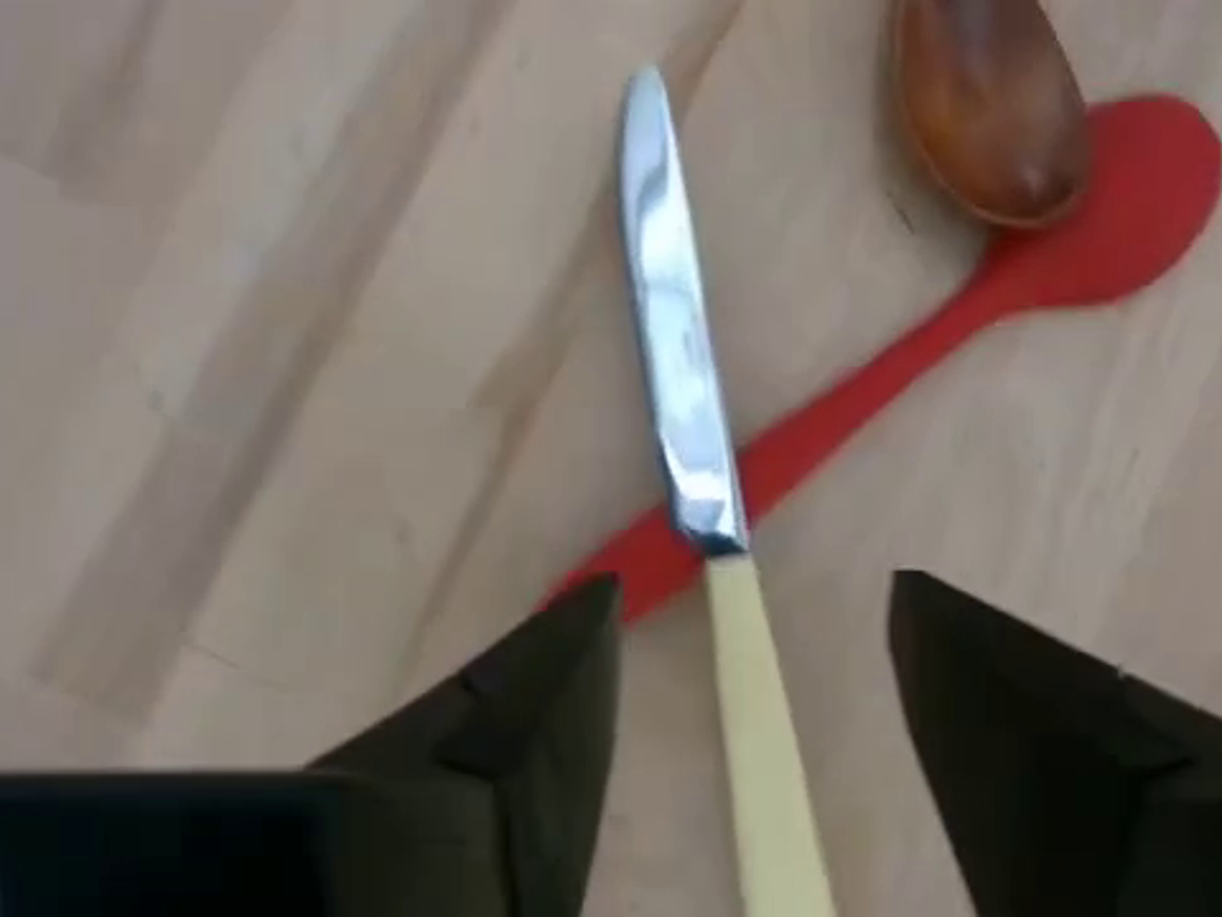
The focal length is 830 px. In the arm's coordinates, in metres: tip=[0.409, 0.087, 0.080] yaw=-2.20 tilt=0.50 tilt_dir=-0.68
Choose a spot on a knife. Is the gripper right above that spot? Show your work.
Knife: pixel (701, 510)
Where the gripper would land: (710, 597)
Gap right in the image ≈ -0.002 m
Gap up in the image ≈ 0.018 m
Image right, in the arm's axes = (cos(yaw), sin(yaw)) = (cos(-2.20), sin(-2.20)) = (-0.589, -0.808)
Image up, in the arm's axes = (-sin(yaw), cos(yaw)) = (0.808, -0.589)
Move = gap right * image right + gap up * image up = -0.002 * (-0.589, -0.808) + 0.018 * (0.808, -0.589) = (0.016, -0.009) m
New position = tip + move = (0.409, 0.087) + (0.016, -0.009) = (0.425, 0.078) m
Distance to move = sqrt(0.016^2 + (-0.009)^2) = 0.018 m
Lined up (within 0.02 m)? 0.018 < 0.02, so yes
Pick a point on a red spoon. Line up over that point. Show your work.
Red spoon: pixel (973, 322)
Where the gripper would land: (710, 597)
Gap right in the image ≈ 0.060 m
Gap up in the image ≈ 0.062 m
Image right, in the arm's axes = (cos(yaw), sin(yaw)) = (cos(-2.20), sin(-2.20)) = (-0.589, -0.808)
Image up, in the arm's axes = (-sin(yaw), cos(yaw)) = (0.808, -0.589)
Move = gap right * image right + gap up * image up = 0.060 * (-0.589, -0.808) + 0.062 * (0.808, -0.589) = (0.015, -0.085) m
New position = tip + move = (0.409, 0.087) + (0.015, -0.085) = (0.424, 0.002) m
Distance to move = sqrt(0.015^2 + (-0.085)^2) = 0.086 m
Lined up before moving (within 0.02 m)? 0.086 >= 0.02, so no
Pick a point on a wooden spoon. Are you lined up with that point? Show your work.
Wooden spoon: pixel (991, 108)
Where the gripper would land: (710, 597)
Gap right in the image ≈ 0.061 m
Gap up in the image ≈ 0.107 m
Image right, in the arm's axes = (cos(yaw), sin(yaw)) = (cos(-2.20), sin(-2.20)) = (-0.589, -0.808)
Image up, in the arm's axes = (-sin(yaw), cos(yaw)) = (0.808, -0.589)
Move = gap right * image right + gap up * image up = 0.061 * (-0.589, -0.808) + 0.107 * (0.808, -0.589) = (0.051, -0.112) m
New position = tip + move = (0.409, 0.087) + (0.051, -0.112) = (0.460, -0.025) m
Distance to move = sqrt(0.051^2 + (-0.112)^2) = 0.123 m
Lined up (within 0.02 m)? 0.123 >= 0.02, so no
